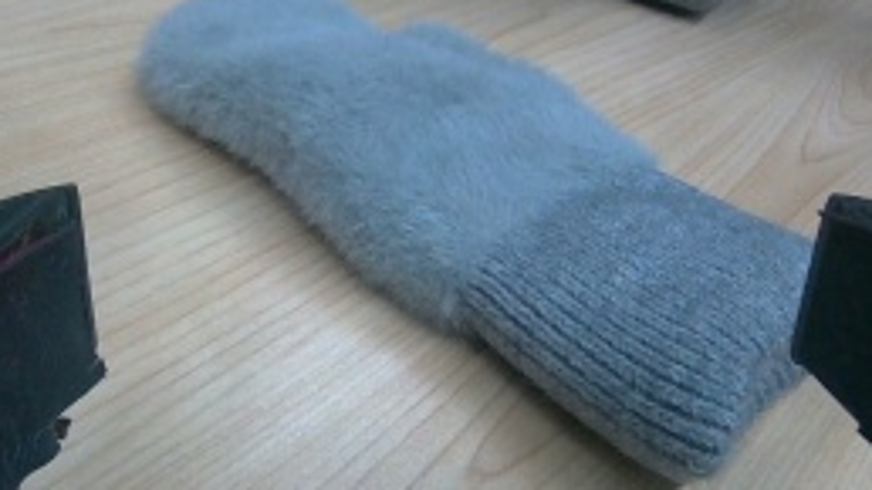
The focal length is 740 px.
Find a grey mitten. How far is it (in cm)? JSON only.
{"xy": [498, 207], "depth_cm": 18.1}
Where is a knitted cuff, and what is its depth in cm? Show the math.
Location: (630, 299)
Edge pixels: (550, 211), (772, 398)
Span in pixels = √((772 - 550)² + (398 - 211)²) = 290 px
Real span ≈ 6.1 cm
Depth = focal length × real span / span in pixels = 740 × 6.1 / 290 = 15.6 cm
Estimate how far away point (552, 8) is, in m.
0.351
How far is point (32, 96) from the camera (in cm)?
24.3
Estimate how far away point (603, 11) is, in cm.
35.2
